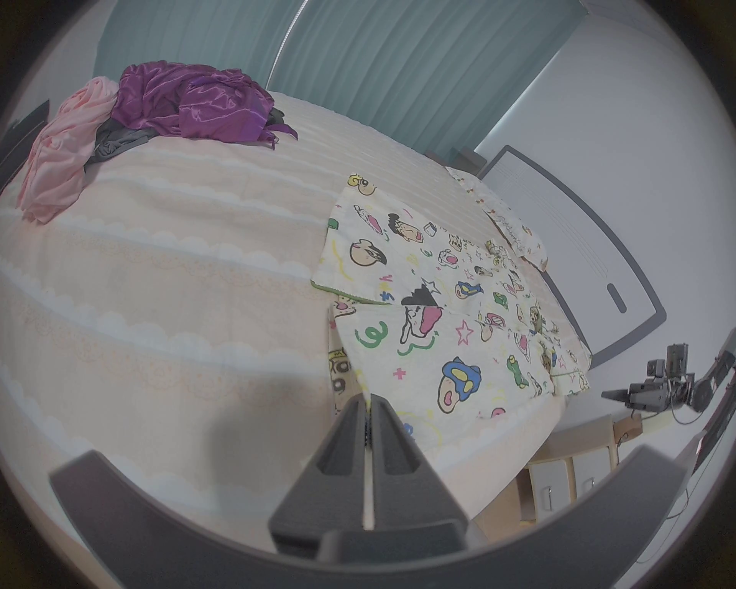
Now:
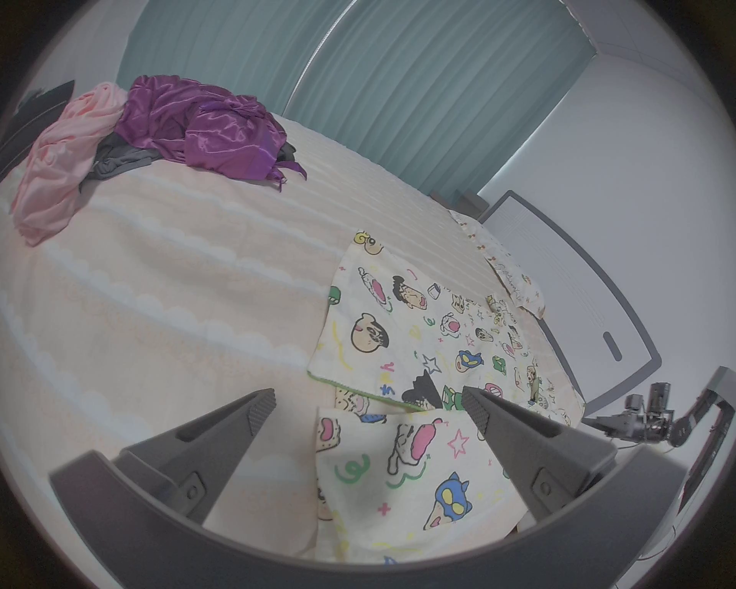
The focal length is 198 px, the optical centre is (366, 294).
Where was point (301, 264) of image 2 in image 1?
[299, 202]
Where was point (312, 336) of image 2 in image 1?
[314, 255]
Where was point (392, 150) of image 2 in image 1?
[382, 111]
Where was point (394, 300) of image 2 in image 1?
[390, 232]
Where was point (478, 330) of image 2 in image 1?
[478, 268]
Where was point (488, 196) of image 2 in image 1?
[486, 152]
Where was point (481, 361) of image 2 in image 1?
[480, 290]
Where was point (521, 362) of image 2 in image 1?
[523, 302]
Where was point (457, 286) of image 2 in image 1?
[454, 229]
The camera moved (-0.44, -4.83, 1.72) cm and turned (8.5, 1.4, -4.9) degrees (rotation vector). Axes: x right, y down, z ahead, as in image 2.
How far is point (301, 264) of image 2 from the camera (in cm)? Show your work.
Same point in image 1: (299, 202)
Lens distortion: too large to triangulate
Depth ≈ 20.7 cm
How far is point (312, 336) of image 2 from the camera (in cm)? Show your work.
Same point in image 1: (314, 255)
Lens distortion: small
Without the rotation = (314, 255) rotated by (-8.5, -1.4, 4.9) degrees = (312, 280)
Shift in y = 280 - 336 = -56 px
Pixels from centre = 280 - 294 = -14 px
Depth = (focal length × move down - pixels from centre × move ahead) / shift = (198 × (-4.83) - (-14) × 1.72) / (-56) = (-956.34 - (-24.08)) / (-56) = -932.26 / (-56) = 16.6 cm
